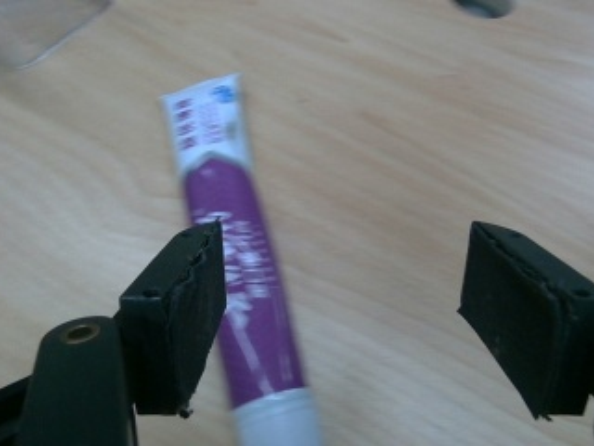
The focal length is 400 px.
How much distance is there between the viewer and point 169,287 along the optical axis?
7.0 centimetres

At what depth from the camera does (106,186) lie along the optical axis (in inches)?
8.03

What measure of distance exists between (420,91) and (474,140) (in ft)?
0.150

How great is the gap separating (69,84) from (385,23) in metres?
0.207

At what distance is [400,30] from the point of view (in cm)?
27.7

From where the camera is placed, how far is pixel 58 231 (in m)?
0.191

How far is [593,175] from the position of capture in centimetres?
22.5

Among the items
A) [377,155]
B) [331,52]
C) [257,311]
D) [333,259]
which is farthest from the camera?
[331,52]

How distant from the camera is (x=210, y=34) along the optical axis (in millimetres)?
264

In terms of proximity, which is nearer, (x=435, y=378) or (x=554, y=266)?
(x=554, y=266)

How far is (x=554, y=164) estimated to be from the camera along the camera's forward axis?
22.7 cm

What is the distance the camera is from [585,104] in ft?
0.827

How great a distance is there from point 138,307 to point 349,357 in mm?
122

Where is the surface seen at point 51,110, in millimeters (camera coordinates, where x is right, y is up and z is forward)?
(-135, 62, 226)

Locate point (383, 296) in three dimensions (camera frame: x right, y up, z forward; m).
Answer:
(0.040, -0.034, 0.184)

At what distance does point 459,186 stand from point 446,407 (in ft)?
0.370

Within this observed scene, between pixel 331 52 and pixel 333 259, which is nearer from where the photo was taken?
pixel 333 259
